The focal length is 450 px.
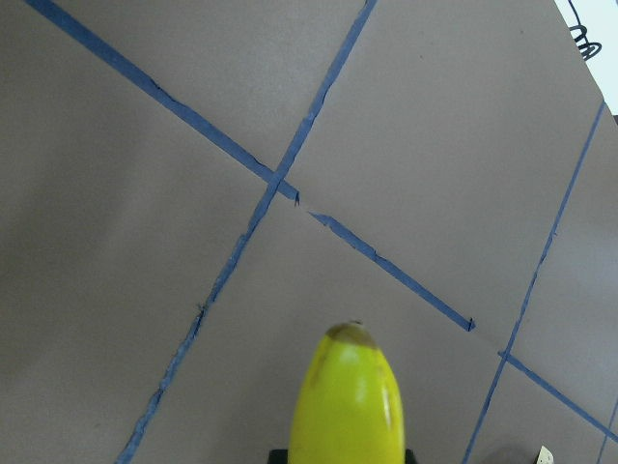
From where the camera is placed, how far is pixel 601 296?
0.703 metres

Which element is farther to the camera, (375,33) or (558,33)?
(558,33)

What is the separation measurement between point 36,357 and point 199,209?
0.133m

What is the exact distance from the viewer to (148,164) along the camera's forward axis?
291mm

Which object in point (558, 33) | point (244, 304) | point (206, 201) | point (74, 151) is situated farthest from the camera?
point (558, 33)

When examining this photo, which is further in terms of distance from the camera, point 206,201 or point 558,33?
point 558,33

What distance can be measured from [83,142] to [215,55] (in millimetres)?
106

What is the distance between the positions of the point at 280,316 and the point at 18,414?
0.182 m

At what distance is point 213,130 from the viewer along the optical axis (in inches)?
12.36

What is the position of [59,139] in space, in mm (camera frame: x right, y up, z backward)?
(-146, 55, -261)

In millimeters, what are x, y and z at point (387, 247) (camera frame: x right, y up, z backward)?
(74, -13, -423)

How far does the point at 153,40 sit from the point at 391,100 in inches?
8.35

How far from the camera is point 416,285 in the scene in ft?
1.482

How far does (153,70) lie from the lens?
0.287 m

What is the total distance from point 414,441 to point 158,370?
0.980 feet

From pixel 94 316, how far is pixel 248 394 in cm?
13.5

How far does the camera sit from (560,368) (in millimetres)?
648

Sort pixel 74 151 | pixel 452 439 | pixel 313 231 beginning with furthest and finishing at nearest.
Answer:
pixel 452 439 → pixel 313 231 → pixel 74 151

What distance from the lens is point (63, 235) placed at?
0.268 m

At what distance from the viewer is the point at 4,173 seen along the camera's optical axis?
24.8 centimetres

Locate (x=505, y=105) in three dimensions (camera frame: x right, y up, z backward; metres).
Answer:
(0.221, 0.145, -0.507)

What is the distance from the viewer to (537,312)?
0.592 metres

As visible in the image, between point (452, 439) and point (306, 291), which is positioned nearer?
point (306, 291)
